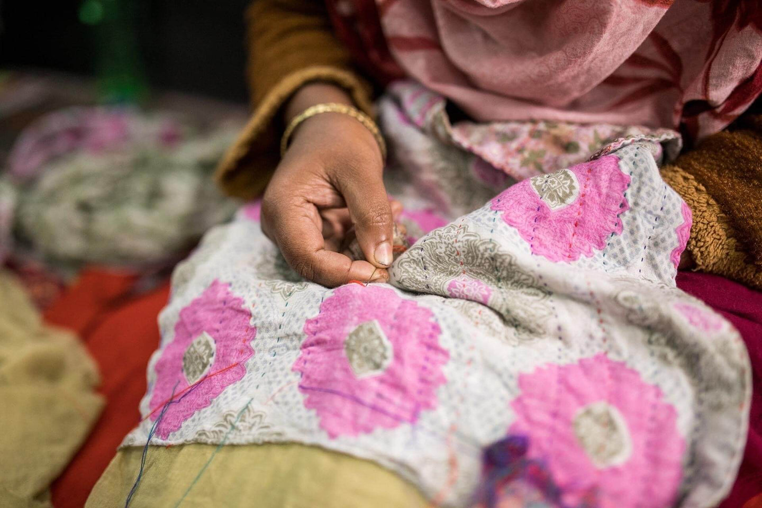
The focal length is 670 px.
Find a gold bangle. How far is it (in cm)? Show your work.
Pixel: (333, 109)
Opposite edges: (290, 122), (377, 126)
Size in pixels = √((377 − 290)² + (126 − 122)²) = 87 px
Real size ≈ 6.0 cm
Distance from the camera = focal length × real size / size in pixels = 670 × 6.0 / 87 = 46.2 cm
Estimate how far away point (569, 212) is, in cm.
35.8
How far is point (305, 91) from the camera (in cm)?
50.0
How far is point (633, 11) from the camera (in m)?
0.37
